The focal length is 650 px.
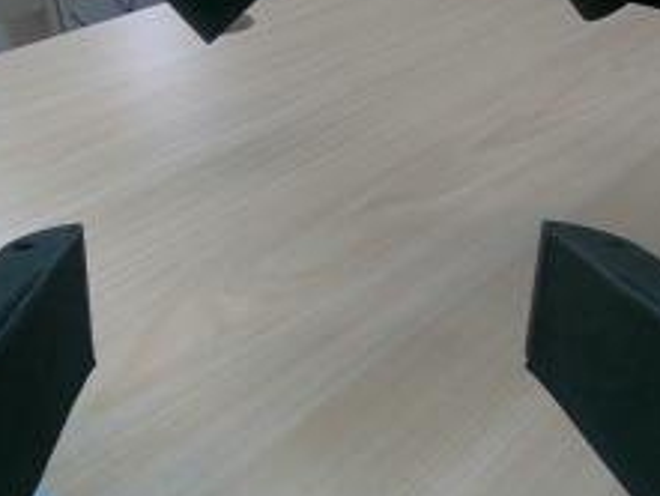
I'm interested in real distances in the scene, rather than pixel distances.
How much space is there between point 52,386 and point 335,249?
0.218m

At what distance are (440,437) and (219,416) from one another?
0.247ft

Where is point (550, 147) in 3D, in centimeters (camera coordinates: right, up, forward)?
(12.0, 5.6, 36.9)

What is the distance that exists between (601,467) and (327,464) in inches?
3.41

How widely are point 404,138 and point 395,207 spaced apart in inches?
2.63

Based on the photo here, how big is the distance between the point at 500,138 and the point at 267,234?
0.153 m

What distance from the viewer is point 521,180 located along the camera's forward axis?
0.343 metres

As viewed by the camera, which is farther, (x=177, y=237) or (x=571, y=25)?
(x=571, y=25)

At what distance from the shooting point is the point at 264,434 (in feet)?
0.730

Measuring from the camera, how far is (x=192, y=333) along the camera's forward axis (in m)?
0.257

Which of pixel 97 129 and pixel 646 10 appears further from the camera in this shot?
pixel 646 10

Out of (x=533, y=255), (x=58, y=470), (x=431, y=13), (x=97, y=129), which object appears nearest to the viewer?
(x=58, y=470)

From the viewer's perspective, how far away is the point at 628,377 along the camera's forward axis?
84 millimetres

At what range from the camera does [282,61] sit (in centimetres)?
46.0

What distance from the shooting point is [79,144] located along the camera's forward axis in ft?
1.210

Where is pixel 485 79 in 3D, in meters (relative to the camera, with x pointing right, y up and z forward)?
(0.101, 0.112, 0.435)

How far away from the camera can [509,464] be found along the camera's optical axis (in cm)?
21.8

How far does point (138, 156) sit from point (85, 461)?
0.193 meters

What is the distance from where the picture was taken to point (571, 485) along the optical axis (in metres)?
0.213

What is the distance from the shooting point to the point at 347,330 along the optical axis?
26.0 cm

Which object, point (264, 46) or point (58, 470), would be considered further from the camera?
point (264, 46)

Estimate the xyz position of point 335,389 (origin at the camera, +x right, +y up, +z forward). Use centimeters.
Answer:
(0.1, -5.1, 23.8)

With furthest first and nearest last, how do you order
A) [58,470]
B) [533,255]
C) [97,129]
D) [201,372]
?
[97,129] → [533,255] → [201,372] → [58,470]
